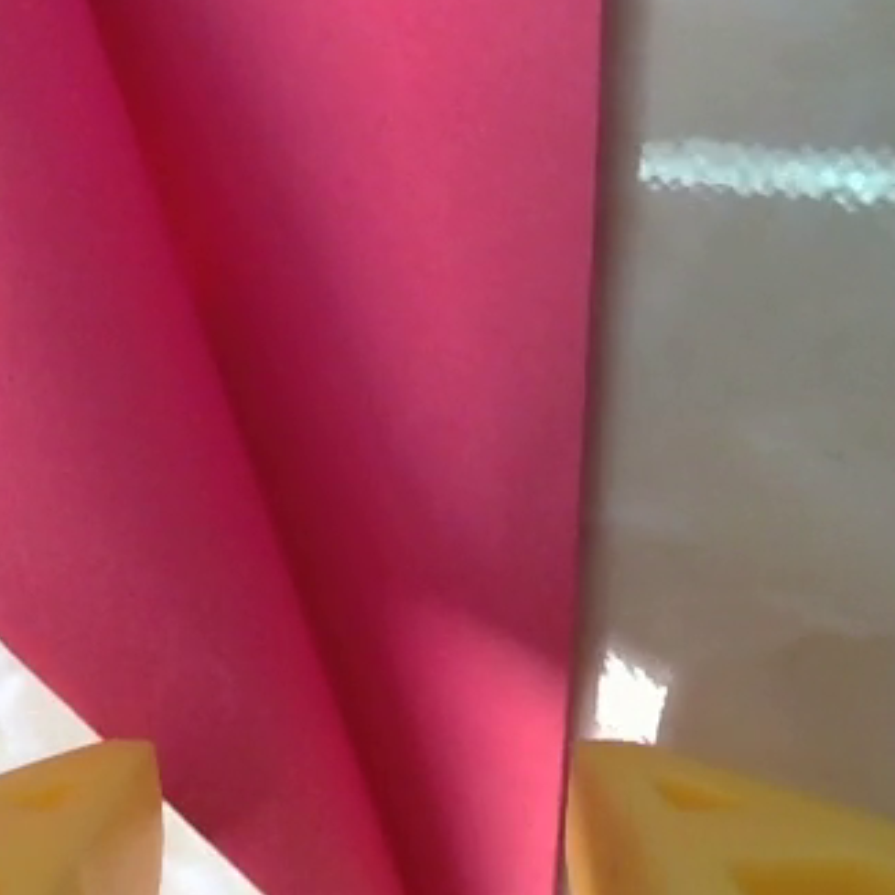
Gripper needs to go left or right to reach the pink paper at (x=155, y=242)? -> left
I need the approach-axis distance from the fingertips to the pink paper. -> around 4.0 centimetres
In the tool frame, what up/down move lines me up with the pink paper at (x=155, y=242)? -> 3.7 centimetres up
